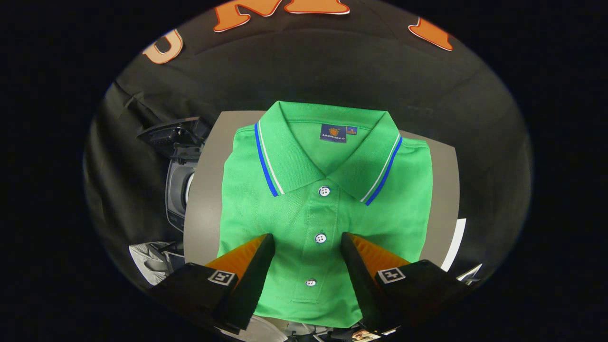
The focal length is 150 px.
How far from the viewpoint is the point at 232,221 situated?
14.5 centimetres

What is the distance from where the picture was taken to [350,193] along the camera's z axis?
0.140 meters

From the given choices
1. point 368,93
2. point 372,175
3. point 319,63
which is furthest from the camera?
point 368,93

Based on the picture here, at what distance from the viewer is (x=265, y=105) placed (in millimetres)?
713

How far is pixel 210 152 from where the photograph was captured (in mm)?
197

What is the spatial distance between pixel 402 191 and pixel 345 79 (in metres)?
0.562

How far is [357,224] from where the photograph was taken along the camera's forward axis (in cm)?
13.5

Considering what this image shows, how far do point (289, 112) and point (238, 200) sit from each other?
0.438 ft

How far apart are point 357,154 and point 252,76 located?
2.084 feet

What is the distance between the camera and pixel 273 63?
1.396 ft

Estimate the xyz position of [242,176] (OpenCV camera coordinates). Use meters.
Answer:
(-0.074, 0.005, 0.160)

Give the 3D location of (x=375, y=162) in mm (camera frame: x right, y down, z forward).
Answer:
(70, -13, 150)

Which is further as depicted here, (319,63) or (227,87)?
(227,87)

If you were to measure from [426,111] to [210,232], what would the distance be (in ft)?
3.012

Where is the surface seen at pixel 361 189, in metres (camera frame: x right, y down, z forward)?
(0.051, 0.018, 0.141)

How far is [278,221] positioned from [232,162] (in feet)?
0.317

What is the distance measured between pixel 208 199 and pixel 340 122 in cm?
20.8

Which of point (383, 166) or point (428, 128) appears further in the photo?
point (428, 128)

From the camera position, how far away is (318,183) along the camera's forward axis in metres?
0.144

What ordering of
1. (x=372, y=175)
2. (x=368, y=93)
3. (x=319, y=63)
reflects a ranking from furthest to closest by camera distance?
1. (x=368, y=93)
2. (x=319, y=63)
3. (x=372, y=175)

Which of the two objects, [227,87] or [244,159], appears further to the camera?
[227,87]

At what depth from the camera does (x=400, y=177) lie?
0.149 metres

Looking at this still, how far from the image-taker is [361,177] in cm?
14.5
